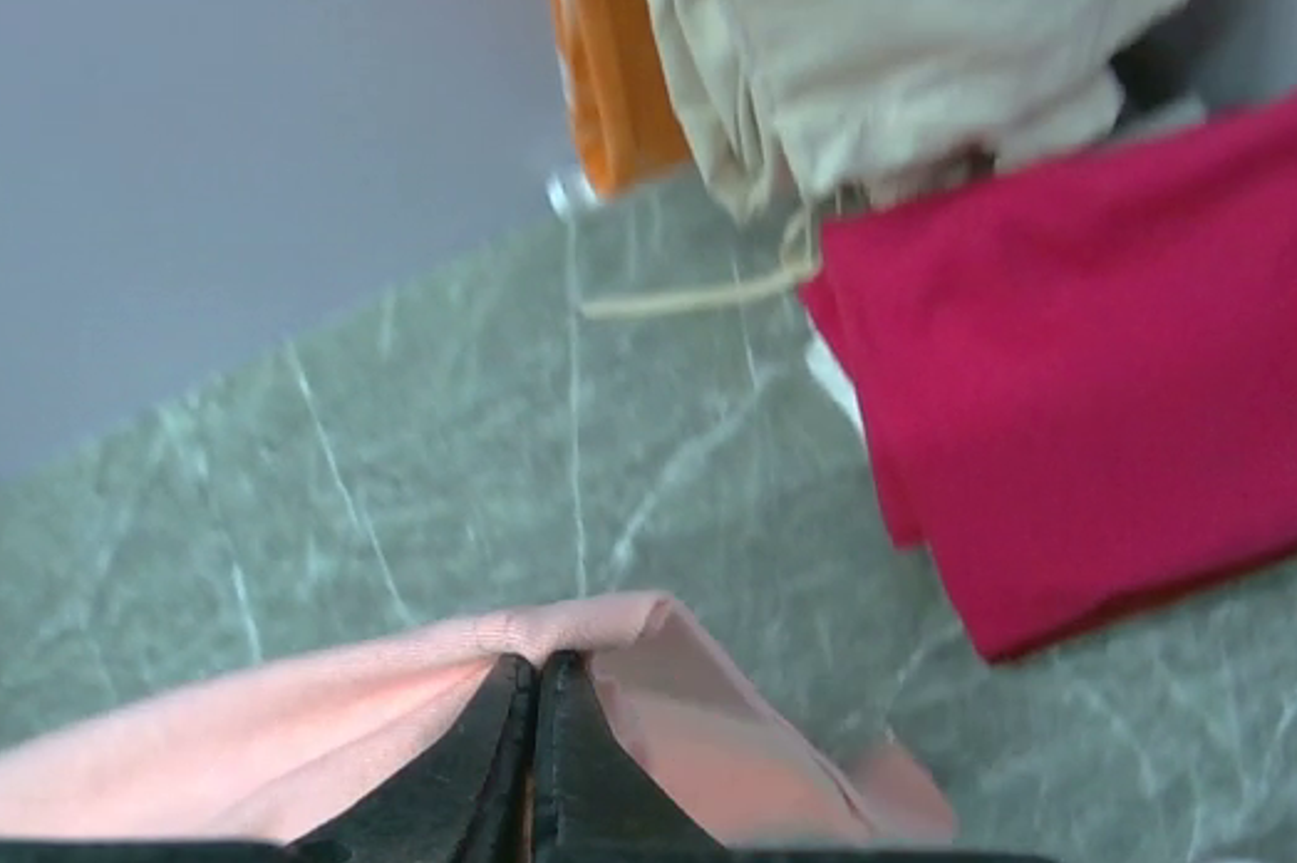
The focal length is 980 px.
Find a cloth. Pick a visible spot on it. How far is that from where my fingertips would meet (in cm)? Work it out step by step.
Where the fingertips would meet: pixel (540, 677), depth ≈ 14.9 cm
Cloth: pixel (1092, 348), depth ≈ 44.8 cm
Ahead = object depth - fingertip depth = 44.8 - 14.9 = 29.9 cm
Right of the fingertips ≈ 24.5 cm
Down from the fingertips ≈ -11.4 cm
Straight-line distance = √(ahead² + right² + down²) = √(29.9² + 24.5² + (-11.4)²) = 40.3 cm
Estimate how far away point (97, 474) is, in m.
0.774
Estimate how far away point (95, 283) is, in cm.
66.3
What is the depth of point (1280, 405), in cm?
41.7
